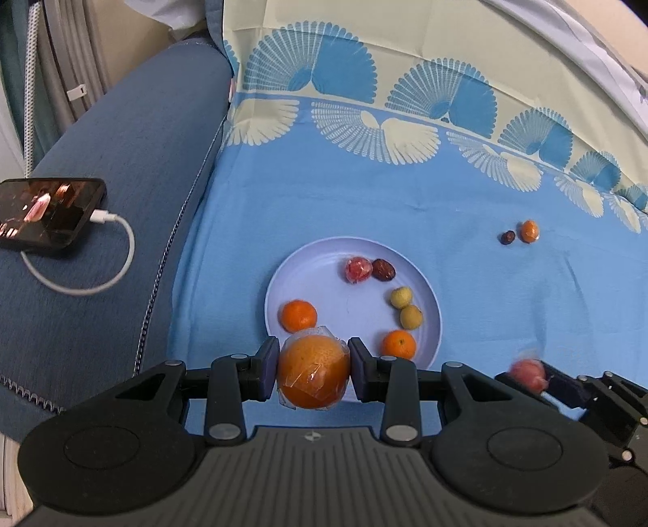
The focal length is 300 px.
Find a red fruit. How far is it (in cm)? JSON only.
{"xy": [359, 268], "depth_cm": 34.8}
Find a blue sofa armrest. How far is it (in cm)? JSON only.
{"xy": [152, 136], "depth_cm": 28.8}
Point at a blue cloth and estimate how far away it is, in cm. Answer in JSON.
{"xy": [565, 297], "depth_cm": 38.5}
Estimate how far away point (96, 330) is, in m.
0.188
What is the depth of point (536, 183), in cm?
54.7
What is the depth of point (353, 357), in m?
0.121
